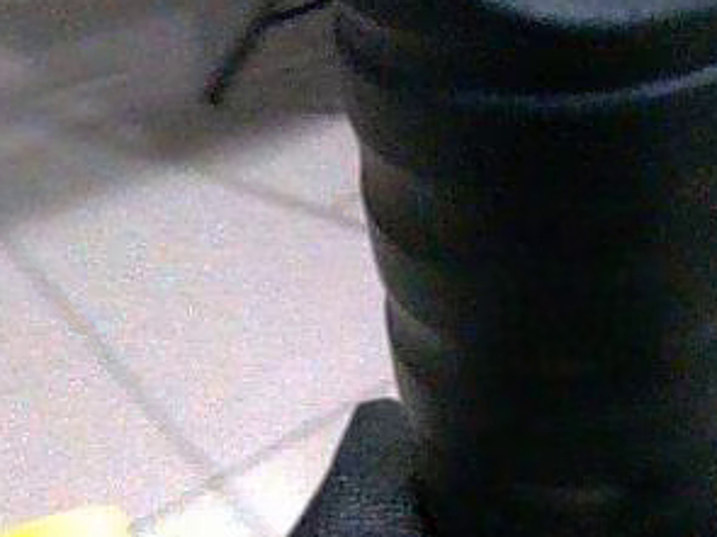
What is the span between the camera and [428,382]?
0.064m

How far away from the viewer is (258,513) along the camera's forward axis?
0.843 metres

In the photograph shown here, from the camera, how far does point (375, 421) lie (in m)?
0.086

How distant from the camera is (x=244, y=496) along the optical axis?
0.856 meters

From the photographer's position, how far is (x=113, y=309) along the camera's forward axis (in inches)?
39.95

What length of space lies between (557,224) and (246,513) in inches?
32.45

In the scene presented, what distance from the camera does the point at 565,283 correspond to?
55 mm

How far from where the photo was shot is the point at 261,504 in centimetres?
85.2

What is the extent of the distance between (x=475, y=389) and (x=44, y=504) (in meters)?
0.853

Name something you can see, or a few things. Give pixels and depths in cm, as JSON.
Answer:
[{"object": "black ribbed grip", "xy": [562, 261], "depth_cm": 5.5}]

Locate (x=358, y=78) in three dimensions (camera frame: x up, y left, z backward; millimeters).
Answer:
(11, 0, -58)

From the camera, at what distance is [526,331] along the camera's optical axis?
5.7 cm

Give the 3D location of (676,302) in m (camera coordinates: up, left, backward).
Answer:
(-0.002, -0.019, -0.056)
